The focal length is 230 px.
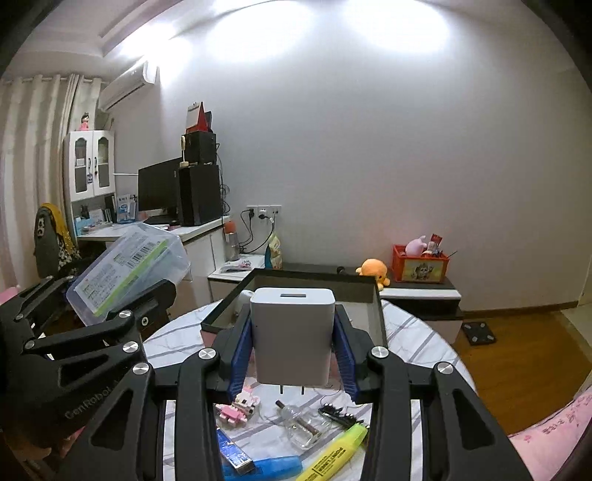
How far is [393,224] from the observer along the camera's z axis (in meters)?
1.304

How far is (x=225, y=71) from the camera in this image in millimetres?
1206

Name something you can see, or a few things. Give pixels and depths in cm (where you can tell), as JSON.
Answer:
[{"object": "small clear bottle", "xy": [302, 426]}, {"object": "dark open tray", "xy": [374, 315]}, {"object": "white plug adapter", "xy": [292, 333], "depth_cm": 10.2}, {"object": "monitor", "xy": [159, 189], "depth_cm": 143.3}, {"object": "orange toy crate", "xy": [420, 268], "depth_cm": 113.5}, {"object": "yellow highlighter", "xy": [333, 455]}]

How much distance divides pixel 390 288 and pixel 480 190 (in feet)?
3.069

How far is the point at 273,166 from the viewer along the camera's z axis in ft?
4.486

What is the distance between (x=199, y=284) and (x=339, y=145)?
1.149 meters

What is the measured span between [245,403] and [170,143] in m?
1.881

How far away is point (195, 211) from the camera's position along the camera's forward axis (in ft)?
4.034

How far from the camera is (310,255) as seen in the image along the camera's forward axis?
149.5 cm

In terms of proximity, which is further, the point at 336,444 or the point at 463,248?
the point at 463,248

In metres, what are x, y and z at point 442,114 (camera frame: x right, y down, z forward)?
(0.945, -0.873, 0.996)

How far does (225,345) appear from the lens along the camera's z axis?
0.272 ft

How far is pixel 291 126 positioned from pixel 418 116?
31.68 inches

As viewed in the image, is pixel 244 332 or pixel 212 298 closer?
pixel 244 332

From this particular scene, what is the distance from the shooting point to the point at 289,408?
0.748ft

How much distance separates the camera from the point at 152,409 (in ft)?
0.168

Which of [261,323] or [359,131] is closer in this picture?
[261,323]

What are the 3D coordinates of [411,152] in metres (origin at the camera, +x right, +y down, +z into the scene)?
(0.719, -0.605, 1.140)
